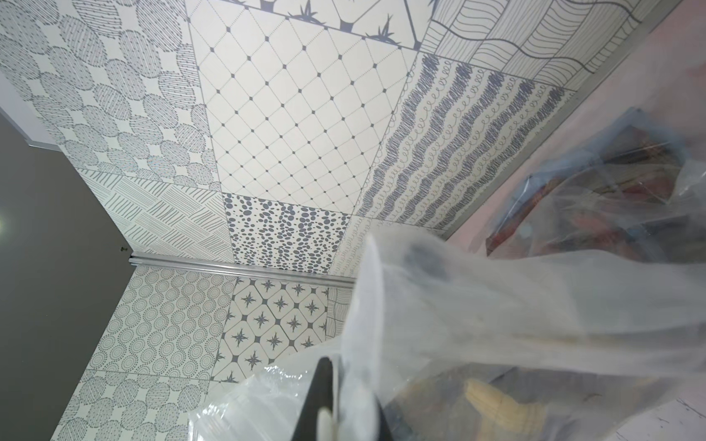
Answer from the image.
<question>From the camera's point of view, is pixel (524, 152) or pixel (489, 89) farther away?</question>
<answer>pixel (524, 152)</answer>
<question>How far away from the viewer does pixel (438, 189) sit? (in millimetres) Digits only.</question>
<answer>660</answer>
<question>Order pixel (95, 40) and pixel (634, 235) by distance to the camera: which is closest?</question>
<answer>pixel (634, 235)</answer>
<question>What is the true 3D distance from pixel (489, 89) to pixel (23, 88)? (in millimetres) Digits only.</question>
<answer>791</answer>
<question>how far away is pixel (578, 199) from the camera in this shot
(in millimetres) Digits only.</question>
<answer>371</answer>
